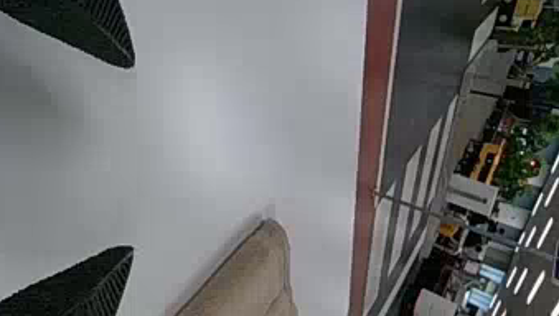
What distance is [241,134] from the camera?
32.7 cm

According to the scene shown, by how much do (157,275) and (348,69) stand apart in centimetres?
33.6

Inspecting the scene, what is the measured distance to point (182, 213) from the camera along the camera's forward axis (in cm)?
29.3

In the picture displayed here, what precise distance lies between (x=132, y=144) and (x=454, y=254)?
29.641 feet

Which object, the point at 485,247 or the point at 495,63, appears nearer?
the point at 495,63

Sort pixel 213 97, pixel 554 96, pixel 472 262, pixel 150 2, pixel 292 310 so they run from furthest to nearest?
pixel 472 262
pixel 554 96
pixel 292 310
pixel 213 97
pixel 150 2

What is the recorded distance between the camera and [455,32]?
14.495ft

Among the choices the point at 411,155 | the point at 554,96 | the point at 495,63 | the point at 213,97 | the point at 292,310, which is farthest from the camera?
the point at 495,63

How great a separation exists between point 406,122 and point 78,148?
3.825 m

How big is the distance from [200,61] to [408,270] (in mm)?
7078

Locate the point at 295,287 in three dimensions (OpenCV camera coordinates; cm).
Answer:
(2.5, 19.5, 53.8)

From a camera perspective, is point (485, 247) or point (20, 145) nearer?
point (20, 145)

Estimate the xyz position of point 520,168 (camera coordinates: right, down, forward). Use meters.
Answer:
(5.350, 0.238, 7.937)

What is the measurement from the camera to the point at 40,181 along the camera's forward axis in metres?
0.194

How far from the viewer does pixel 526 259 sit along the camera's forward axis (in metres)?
7.772

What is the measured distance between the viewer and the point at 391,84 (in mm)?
3056

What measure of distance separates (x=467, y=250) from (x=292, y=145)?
30.524ft

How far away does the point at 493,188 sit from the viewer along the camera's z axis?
649.3 cm

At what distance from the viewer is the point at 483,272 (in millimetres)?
8639

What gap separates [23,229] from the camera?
7.61 inches

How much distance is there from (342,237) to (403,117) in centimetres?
318.9

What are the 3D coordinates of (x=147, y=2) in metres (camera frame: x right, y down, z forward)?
(-0.080, -0.095, 0.214)

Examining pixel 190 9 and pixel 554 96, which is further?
pixel 554 96
